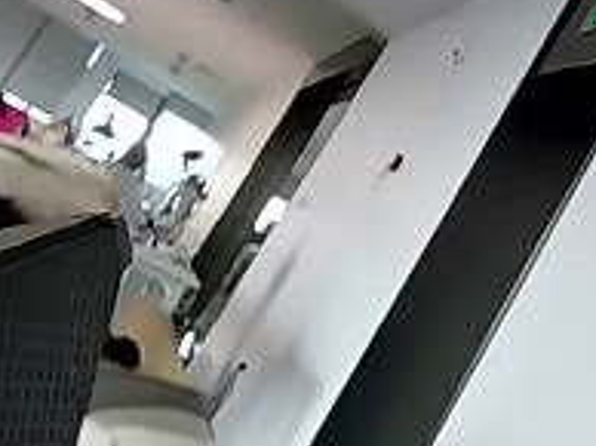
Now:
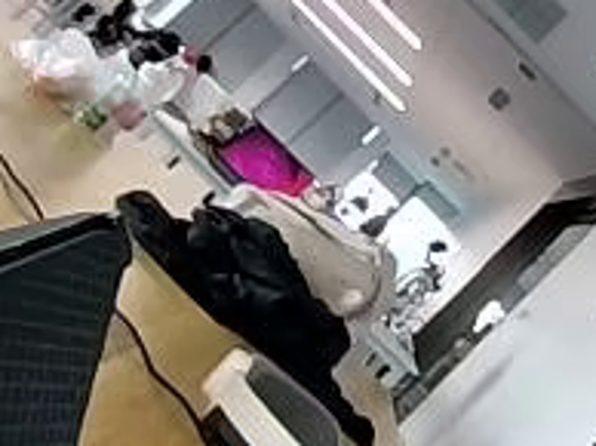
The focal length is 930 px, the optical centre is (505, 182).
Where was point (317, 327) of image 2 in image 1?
hidden
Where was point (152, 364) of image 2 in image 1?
out of view
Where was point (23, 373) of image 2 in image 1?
on the gripper
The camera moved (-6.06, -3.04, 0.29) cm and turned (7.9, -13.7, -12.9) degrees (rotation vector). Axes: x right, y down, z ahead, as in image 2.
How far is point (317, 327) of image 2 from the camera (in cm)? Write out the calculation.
Match in image 1: hidden, so can't triangulate
Depth by eye ≈ 135.7 cm
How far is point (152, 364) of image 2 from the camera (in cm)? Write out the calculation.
Match in image 1: out of view, so can't triangulate
Depth by eye ≈ 80.5 cm
